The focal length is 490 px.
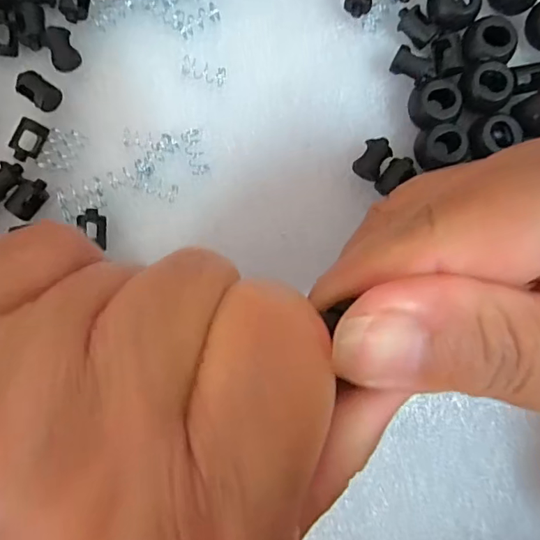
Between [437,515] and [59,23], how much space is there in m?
0.222

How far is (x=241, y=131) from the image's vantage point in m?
0.176

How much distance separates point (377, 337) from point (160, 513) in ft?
0.146

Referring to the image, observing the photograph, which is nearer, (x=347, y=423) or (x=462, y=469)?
(x=347, y=423)

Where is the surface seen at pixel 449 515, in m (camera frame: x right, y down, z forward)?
(0.063, 0.086, 0.175)

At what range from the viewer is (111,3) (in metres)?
0.174

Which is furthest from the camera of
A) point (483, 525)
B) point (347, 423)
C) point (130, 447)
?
point (483, 525)

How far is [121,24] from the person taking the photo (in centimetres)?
17.6

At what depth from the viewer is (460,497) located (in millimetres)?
175

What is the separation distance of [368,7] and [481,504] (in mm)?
180

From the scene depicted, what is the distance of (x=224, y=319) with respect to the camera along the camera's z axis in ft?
0.274

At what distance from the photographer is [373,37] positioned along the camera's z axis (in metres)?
0.175

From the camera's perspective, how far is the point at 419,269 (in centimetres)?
9.6

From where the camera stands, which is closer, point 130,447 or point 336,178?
point 130,447

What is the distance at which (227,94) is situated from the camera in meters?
0.176

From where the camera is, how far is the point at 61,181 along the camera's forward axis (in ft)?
0.568

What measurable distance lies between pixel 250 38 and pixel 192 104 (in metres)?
0.033

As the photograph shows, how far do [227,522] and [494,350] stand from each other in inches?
2.13

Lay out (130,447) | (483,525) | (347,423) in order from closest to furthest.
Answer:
1. (130,447)
2. (347,423)
3. (483,525)

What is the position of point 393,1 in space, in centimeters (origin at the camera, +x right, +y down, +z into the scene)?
(4.4, -9.6, 17.2)

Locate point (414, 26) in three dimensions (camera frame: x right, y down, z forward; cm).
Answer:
(5.1, -8.6, 16.9)

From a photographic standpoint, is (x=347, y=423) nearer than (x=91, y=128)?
Yes
